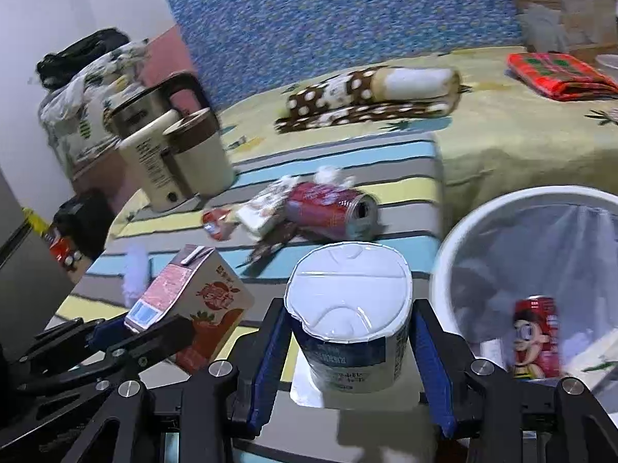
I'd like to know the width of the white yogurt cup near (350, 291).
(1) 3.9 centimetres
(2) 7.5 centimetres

1

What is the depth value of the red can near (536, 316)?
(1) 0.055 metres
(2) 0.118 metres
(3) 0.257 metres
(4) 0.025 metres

3

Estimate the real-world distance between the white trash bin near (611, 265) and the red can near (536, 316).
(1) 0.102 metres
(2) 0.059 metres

1

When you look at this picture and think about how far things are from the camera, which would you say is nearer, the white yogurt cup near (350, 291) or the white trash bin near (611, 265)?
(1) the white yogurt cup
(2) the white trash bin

1

